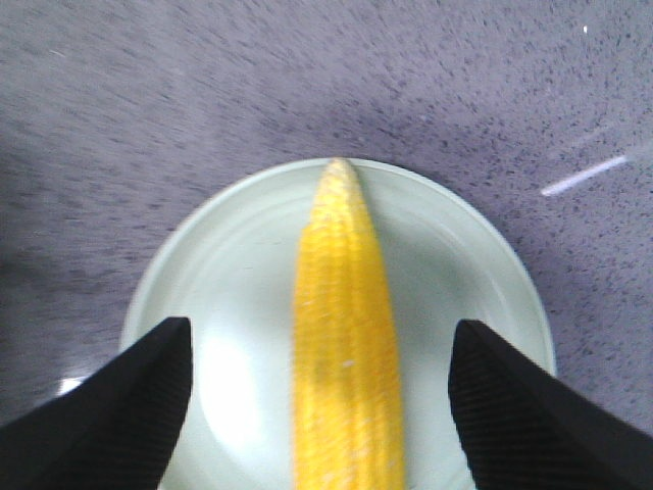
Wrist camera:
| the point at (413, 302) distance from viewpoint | 258 mm |
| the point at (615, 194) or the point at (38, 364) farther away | The point at (615, 194) |
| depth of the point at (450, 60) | 286 mm |
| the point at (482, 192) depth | 278 mm |
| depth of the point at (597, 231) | 286 mm |
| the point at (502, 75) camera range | 289 mm |
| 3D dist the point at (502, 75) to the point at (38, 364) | 286 mm |
